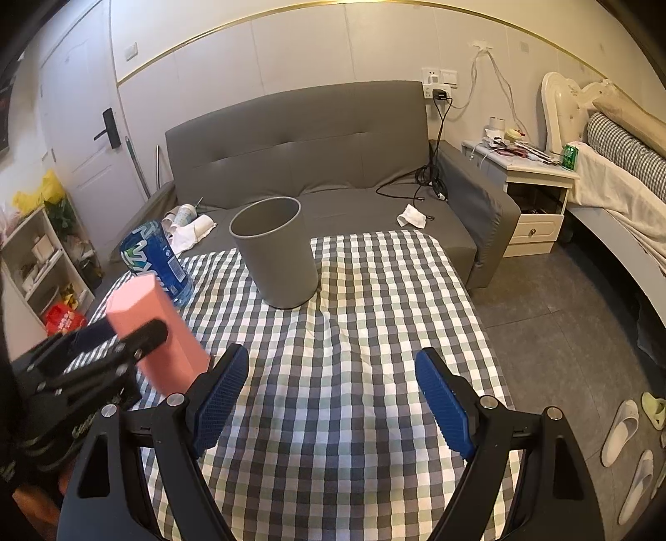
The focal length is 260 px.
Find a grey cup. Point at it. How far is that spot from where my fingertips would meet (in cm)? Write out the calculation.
Where the fingertips would meet: pixel (335, 350), depth ≈ 12.9 cm
Grey cup: pixel (269, 233), depth ≈ 20.3 cm
Ahead = object depth - fingertip depth = 20.3 - 12.9 = 7.4 cm
Right of the fingertips ≈ -5.3 cm
Down from the fingertips ≈ -7.4 cm
Total distance = √(ahead² + right² + down²) = √(7.4² + (-5.3)² + (-7.4)²) = 11.7 cm
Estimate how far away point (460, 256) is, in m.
0.679
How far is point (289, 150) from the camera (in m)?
0.927
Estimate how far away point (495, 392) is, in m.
0.168
